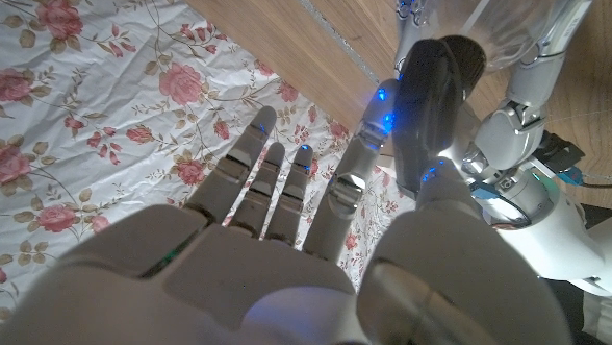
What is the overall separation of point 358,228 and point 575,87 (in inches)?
24.83

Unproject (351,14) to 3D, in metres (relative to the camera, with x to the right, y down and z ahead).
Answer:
(0.063, -0.205, 0.343)

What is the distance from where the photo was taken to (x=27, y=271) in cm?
39.0

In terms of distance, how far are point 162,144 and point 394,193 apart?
84.7 centimetres

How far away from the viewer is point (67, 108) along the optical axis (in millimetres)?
400

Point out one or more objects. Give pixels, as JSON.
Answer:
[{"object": "bottle", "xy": [526, 20]}]

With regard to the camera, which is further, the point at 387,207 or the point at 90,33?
the point at 387,207

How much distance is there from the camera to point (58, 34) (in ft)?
1.266

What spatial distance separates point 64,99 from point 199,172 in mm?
248

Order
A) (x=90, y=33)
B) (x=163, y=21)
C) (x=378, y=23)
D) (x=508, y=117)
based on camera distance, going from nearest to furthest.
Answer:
(x=508, y=117)
(x=378, y=23)
(x=90, y=33)
(x=163, y=21)

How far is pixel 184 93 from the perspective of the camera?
0.504m

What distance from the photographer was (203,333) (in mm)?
47

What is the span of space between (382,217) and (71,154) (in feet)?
3.046

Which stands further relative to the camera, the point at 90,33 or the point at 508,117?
the point at 90,33

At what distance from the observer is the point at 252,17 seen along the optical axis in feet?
1.436

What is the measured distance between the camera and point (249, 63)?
0.576 metres

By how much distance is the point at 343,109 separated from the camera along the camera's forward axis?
0.660 meters

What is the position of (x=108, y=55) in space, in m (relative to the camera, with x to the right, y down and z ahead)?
(-0.359, -0.195, 0.424)
